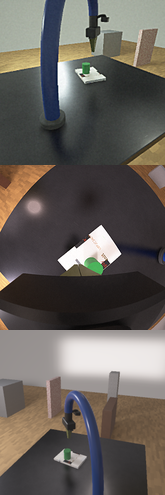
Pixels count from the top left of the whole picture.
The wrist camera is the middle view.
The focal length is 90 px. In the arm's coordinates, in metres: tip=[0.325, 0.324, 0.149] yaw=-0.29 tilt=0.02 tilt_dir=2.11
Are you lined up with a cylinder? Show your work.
Cylinder: at (93, 265)
Spot straight below the gripper: (76, 255)
Error right in the image ≈ 0.046 m
Error up in the image ≈ -0.013 m
Image right, in the arm's axes = (cos(yaw), sin(yaw)) = (cos(-0.29), sin(-0.29)) = (0.958, -0.286)
Image up, in the arm's axes = (-sin(yaw), cos(yaw)) = (0.286, 0.958)
Move = error right * image right + error up * image up = 0.046 * (0.958, -0.286) + (-0.013) * (0.286, 0.958) = (0.040, -0.026) m
Goal = tip + move = (0.325, 0.324) + (0.040, -0.026) = (0.365, 0.298) m
Distance to move = sqrt(0.040^2 + (-0.026)^2) = 0.048 m
Lined up (within 0.02 m)? 0.048 >= 0.02, so no
